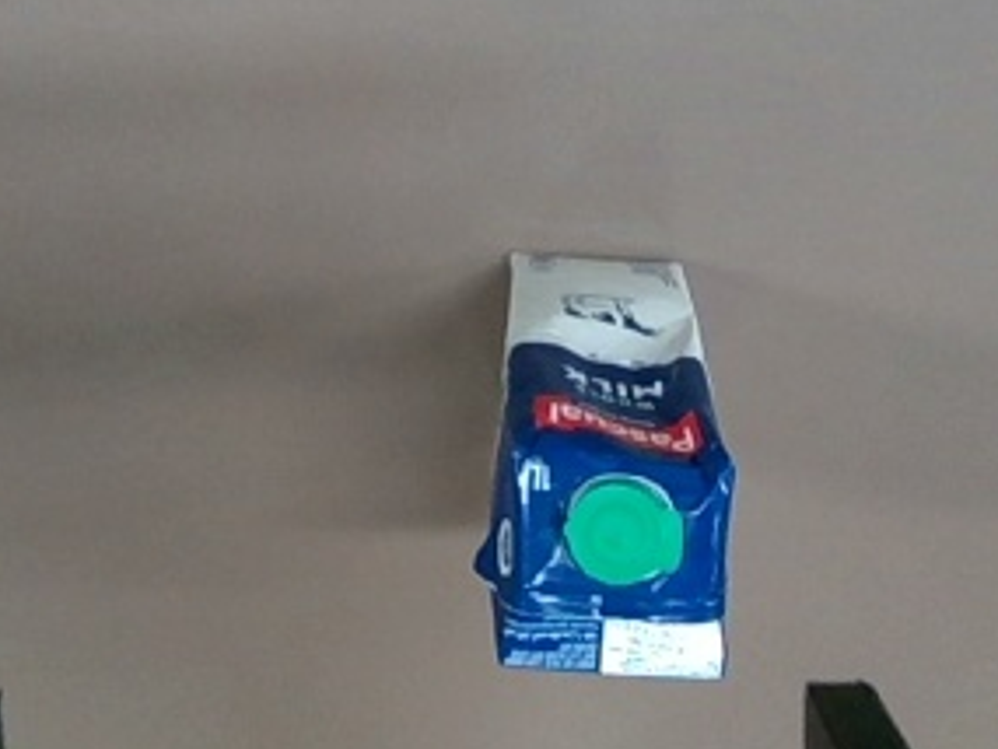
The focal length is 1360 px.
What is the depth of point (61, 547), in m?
0.629
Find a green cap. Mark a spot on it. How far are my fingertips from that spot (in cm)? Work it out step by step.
Where the fingertips would meet: at (405, 708), depth ≈ 16.4 cm
Green cap: at (621, 526), depth ≈ 40.5 cm
Ahead = object depth - fingertip depth = 40.5 - 16.4 = 24.1 cm
Right of the fingertips ≈ 4.9 cm
Down from the fingertips ≈ 3.3 cm
Straight-line distance = √(ahead² + right² + down²) = √(24.1² + 4.9² + 3.3²) = 24.8 cm
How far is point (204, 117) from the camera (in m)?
0.584
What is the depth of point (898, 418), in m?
0.616
